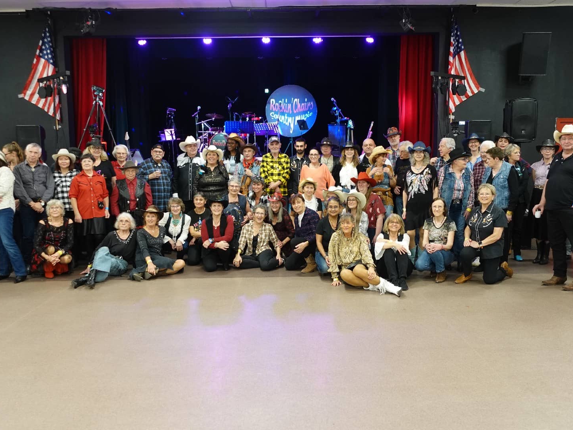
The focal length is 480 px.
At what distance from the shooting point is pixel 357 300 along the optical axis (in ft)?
14.3

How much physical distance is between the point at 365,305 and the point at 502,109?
5.65 metres

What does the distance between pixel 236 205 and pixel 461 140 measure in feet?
13.8

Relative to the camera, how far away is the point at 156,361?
3.09 m

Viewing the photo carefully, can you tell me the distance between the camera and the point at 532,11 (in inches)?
315

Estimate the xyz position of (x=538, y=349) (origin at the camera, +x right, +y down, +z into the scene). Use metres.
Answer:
(1.70, 0.90, 3.19)

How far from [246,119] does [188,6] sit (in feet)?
13.9

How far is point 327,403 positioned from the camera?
2.52 meters

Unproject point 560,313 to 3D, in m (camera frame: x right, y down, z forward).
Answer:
(2.26, 0.82, 3.92)

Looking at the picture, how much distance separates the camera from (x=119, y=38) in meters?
9.14

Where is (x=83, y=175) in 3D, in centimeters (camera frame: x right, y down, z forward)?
(-233, -45, 555)

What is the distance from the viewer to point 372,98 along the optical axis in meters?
11.6

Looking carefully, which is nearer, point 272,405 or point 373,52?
point 272,405

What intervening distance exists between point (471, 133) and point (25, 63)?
7547 millimetres

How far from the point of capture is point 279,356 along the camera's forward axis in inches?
123

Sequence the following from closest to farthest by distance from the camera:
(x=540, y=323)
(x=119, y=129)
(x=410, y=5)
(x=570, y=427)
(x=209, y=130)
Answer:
(x=570, y=427)
(x=540, y=323)
(x=410, y=5)
(x=119, y=129)
(x=209, y=130)

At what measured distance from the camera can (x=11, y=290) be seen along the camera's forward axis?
4865mm

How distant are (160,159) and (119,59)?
4.92m

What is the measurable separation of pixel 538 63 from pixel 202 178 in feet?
19.1

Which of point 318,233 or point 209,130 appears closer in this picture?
point 318,233

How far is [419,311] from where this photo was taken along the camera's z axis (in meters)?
4.02

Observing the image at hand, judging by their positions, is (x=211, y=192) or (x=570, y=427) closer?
(x=570, y=427)

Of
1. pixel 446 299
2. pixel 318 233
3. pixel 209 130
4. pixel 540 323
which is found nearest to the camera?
pixel 540 323
